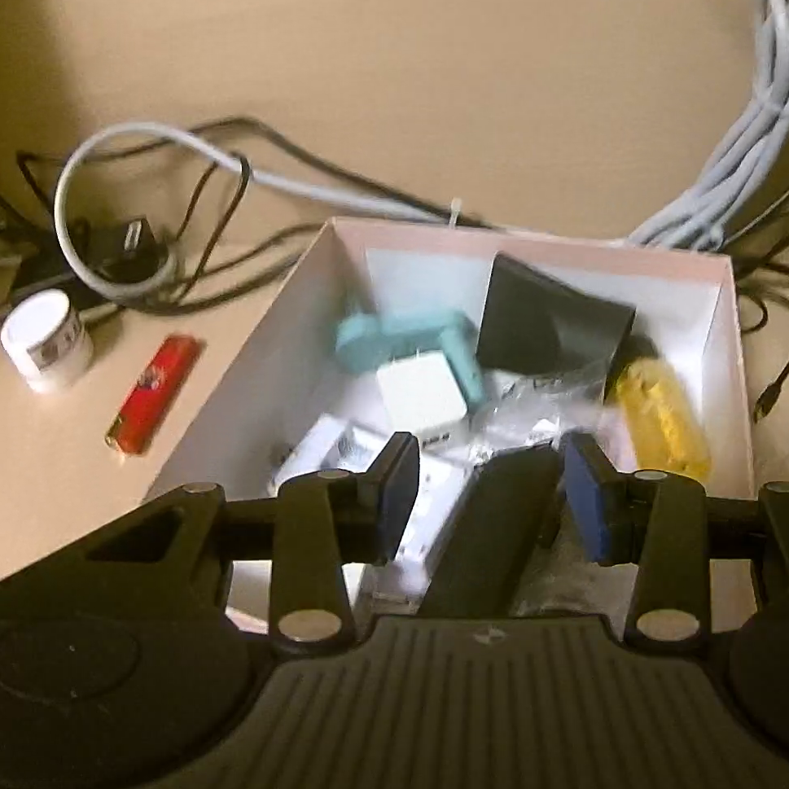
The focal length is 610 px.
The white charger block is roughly 3.4 cm across.
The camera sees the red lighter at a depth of 28.6 cm.
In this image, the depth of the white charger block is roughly 26.8 cm.
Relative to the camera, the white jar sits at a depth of 28.7 cm.
